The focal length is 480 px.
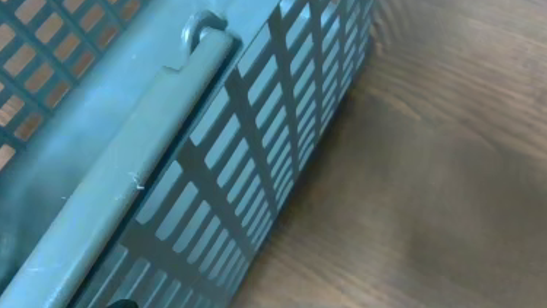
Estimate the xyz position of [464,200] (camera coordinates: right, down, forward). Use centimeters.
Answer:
(16.7, 4.1, 39.3)

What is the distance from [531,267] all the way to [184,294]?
27.7 centimetres

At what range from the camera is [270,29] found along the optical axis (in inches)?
8.16

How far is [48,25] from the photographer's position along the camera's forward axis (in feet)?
1.419

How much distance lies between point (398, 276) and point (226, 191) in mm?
199

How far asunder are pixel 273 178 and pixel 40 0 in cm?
25.6

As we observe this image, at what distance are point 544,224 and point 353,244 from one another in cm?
16.4

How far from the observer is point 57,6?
0.418m

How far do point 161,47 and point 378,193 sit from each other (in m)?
0.261

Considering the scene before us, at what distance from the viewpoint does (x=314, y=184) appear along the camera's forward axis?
1.397 ft

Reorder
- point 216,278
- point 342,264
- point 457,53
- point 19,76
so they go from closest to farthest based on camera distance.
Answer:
point 216,278 → point 342,264 → point 19,76 → point 457,53

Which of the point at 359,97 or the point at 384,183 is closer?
the point at 384,183

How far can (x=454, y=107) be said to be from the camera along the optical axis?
17.14 inches

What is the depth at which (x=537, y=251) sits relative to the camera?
362mm

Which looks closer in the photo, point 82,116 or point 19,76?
point 19,76

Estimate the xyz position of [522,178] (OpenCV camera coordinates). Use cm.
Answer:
(22.1, 2.2, 39.2)

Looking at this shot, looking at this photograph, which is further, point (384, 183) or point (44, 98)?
point (44, 98)

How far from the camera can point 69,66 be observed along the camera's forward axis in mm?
458

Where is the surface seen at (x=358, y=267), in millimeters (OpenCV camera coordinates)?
(71, 94, 385)

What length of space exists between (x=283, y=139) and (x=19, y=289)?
183mm

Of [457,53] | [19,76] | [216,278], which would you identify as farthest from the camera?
[457,53]

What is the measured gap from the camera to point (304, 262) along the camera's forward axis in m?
0.397

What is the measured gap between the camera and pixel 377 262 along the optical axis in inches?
15.15
